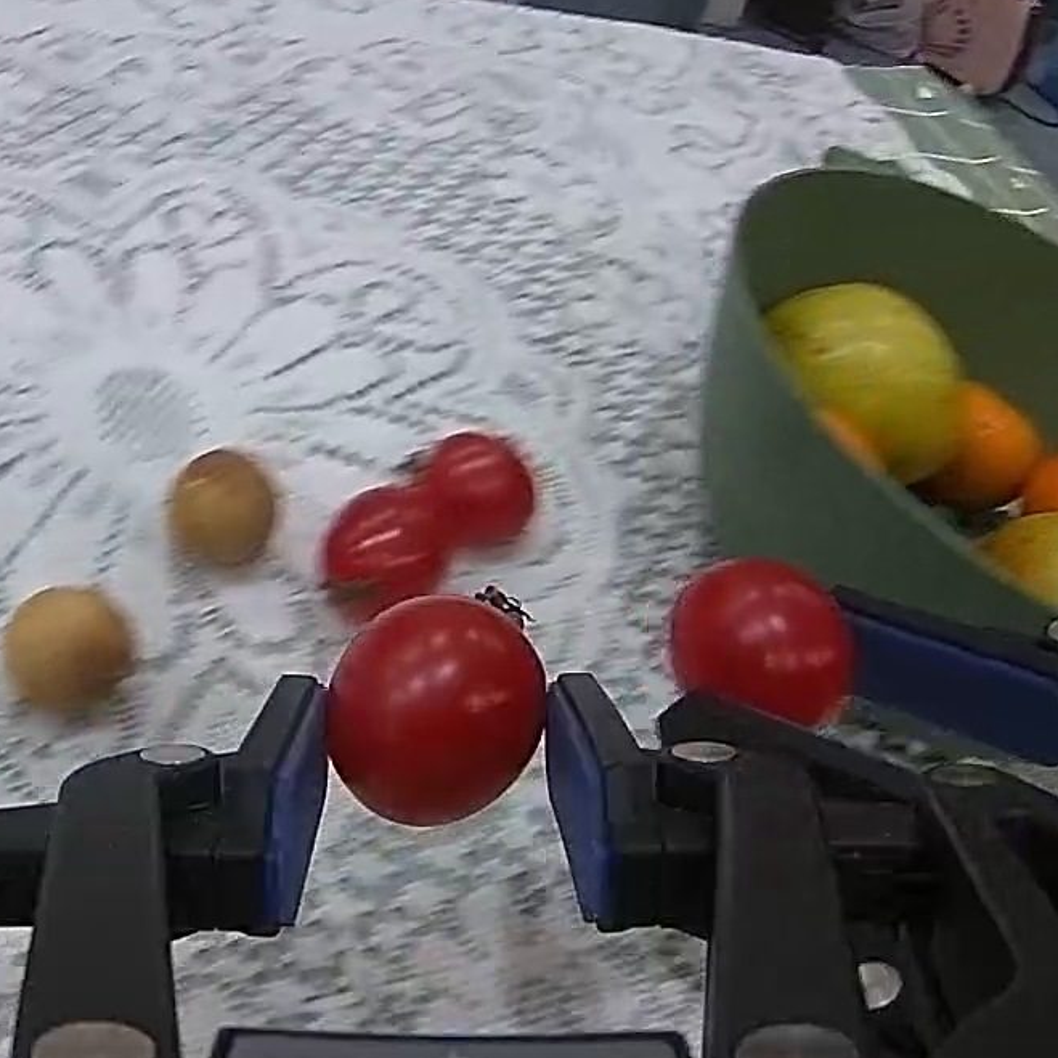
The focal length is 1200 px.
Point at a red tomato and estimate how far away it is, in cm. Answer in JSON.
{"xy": [439, 692], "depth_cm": 14.1}
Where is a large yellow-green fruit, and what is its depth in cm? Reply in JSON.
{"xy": [866, 352], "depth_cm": 32.7}
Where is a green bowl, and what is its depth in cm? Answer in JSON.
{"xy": [1026, 315], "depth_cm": 37.6}
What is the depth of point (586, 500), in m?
0.34
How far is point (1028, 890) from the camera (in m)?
0.07
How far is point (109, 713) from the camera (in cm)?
24.5
